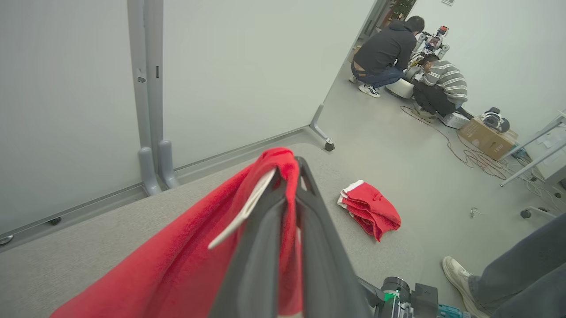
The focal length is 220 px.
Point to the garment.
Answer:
(177, 265)

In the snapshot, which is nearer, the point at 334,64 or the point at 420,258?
the point at 420,258

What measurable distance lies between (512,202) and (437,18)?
2590 millimetres

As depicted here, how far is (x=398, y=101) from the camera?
2.769m

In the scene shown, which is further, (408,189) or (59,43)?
(408,189)

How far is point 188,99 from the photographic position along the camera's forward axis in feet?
2.214

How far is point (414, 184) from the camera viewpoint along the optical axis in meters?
1.503

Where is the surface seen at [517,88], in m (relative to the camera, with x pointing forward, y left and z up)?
(2.574, -2.971, 0.816)

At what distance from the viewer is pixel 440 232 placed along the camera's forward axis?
48.05 inches

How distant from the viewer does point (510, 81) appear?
2.601 m

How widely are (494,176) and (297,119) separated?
219.8cm

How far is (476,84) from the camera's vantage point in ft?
9.312

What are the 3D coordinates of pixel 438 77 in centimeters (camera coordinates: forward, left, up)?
(242.0, -178.9, 86.6)

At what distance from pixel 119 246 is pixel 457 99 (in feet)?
10.218

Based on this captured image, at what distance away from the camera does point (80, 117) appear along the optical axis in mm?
491

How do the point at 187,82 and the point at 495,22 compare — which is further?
the point at 495,22

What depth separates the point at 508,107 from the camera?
2.686 metres

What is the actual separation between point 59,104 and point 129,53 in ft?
0.617
